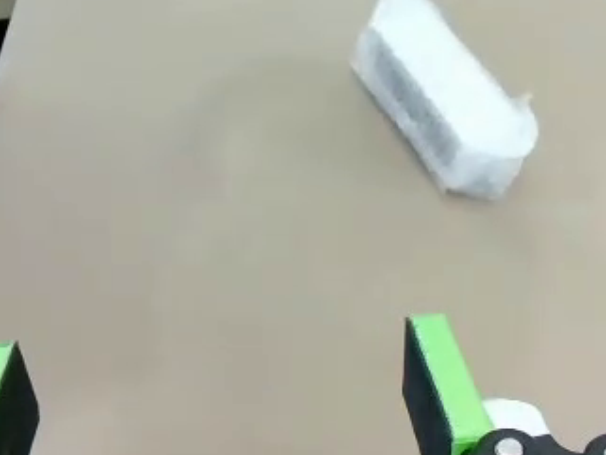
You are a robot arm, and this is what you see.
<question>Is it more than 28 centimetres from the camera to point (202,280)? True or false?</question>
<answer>true</answer>
